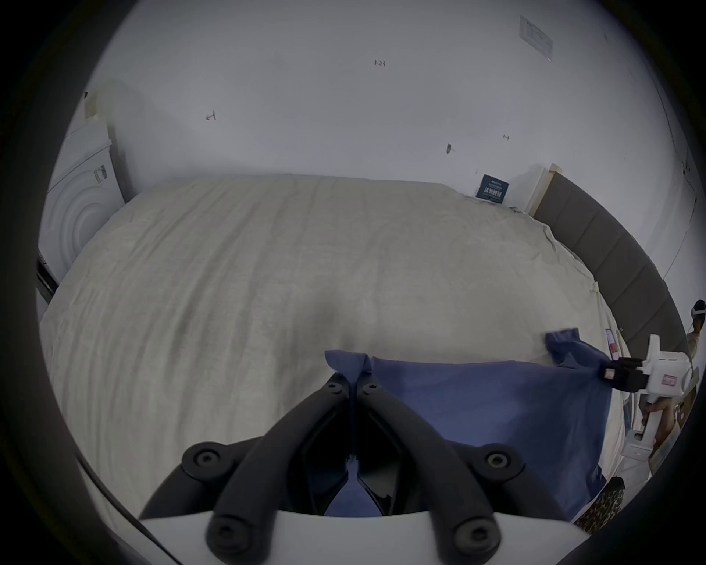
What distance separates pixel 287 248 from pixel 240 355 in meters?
0.22

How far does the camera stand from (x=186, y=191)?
1.837 feet

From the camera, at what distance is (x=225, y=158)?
670mm

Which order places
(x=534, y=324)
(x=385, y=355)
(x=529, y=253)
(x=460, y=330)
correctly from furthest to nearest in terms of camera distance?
(x=529, y=253)
(x=534, y=324)
(x=460, y=330)
(x=385, y=355)

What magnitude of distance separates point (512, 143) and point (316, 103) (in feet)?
2.85

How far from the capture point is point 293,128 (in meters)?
0.63

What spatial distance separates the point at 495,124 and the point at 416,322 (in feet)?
3.08

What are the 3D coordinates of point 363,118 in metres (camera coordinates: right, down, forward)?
(0.037, -0.609, 0.617)

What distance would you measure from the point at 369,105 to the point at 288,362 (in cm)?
83.0

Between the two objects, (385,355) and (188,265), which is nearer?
(385,355)

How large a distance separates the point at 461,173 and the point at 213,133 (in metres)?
1.08

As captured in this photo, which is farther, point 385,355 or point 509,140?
point 509,140

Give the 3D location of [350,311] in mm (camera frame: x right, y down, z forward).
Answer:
(-5, 42, 307)

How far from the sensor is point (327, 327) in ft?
0.94

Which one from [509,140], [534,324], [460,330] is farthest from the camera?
[509,140]

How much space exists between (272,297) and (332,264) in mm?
122

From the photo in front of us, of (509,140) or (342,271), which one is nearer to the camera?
(342,271)

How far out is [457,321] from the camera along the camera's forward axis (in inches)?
12.50

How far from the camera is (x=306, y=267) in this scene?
35.7 cm

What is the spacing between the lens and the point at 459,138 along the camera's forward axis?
0.66 meters

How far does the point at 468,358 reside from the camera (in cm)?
27.4

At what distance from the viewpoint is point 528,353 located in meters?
0.28

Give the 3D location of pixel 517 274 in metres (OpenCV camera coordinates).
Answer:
(0.422, -0.021, 0.432)
